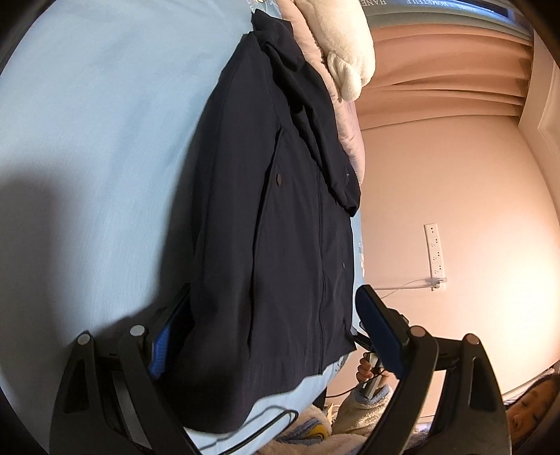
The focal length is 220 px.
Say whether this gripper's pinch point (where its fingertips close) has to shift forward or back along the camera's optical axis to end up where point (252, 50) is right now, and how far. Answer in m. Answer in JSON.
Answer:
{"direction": "forward", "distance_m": 0.076}

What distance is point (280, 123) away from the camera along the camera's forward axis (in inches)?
9.73

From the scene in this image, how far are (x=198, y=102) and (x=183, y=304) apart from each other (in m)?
0.151

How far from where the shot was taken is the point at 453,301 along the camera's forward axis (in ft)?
2.989

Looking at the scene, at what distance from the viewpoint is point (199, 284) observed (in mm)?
99

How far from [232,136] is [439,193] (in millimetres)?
1452

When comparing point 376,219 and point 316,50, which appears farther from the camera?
point 376,219

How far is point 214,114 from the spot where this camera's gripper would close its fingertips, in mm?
131

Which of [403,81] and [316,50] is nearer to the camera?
[316,50]

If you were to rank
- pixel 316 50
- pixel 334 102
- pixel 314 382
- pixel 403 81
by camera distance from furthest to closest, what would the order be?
pixel 403 81 → pixel 334 102 → pixel 316 50 → pixel 314 382

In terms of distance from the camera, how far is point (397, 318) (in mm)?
79

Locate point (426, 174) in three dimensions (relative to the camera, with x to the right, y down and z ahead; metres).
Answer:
(0.972, -0.376, 1.195)

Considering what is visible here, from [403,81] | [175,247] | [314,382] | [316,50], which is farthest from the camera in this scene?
[403,81]

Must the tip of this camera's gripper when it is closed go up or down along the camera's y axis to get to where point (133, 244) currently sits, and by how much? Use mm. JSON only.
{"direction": "up", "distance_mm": 27}

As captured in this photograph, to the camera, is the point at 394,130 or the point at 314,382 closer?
the point at 314,382

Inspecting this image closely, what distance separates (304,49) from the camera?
44.3 centimetres

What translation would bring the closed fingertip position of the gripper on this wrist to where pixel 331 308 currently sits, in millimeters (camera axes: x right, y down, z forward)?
(74, 79, 170)

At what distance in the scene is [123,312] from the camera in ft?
0.264

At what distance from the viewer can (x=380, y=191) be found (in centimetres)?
133.1

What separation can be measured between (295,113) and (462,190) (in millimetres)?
1380

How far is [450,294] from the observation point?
36.80 inches

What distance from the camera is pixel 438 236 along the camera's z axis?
1071 millimetres

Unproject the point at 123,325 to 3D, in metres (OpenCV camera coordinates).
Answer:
(-0.077, 0.047, 0.079)

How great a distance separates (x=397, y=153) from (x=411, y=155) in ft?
0.359

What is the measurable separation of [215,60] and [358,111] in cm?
147.2

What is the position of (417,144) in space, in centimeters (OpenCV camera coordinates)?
(98.5, -62.2, 126.0)

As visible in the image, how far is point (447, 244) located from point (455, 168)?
545mm
